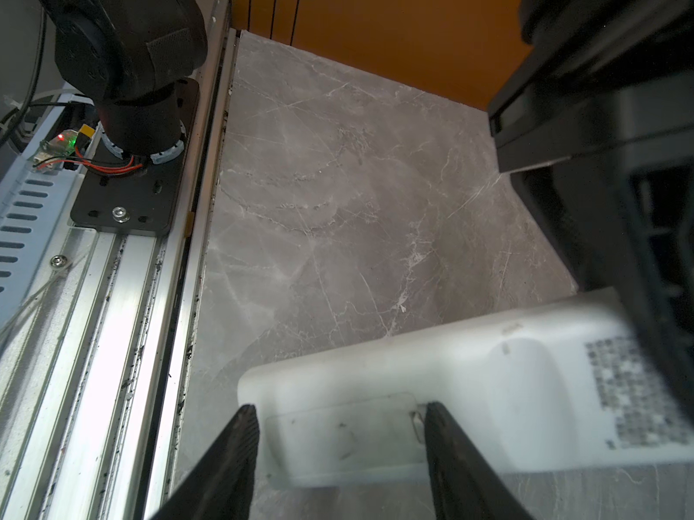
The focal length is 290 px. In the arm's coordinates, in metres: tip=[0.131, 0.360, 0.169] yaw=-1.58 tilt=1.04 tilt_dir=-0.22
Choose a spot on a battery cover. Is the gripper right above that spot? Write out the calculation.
Battery cover: pixel (345, 432)
Spot straight below the gripper: (335, 419)
Error right in the image ≈ 0.004 m
Error up in the image ≈ -0.003 m
Image right, in the arm's axes = (cos(yaw), sin(yaw)) = (cos(-1.58), sin(-1.58)) = (-0.009, -1.000)
Image up, in the arm's axes = (-sin(yaw), cos(yaw)) = (1.000, -0.009)
Move = error right × image right + error up × image up = 0.004 × (-0.009, -1.000) + (-0.003) × (1.000, -0.009) = (-0.003, -0.004) m
Goal = tip + move = (0.131, 0.360) + (-0.003, -0.004) = (0.128, 0.356) m
Length of the move = √((-0.003)² + (-0.004)²) = 0.005 m
Lined up (within 0.02 m)? 0.005 < 0.02, so yes
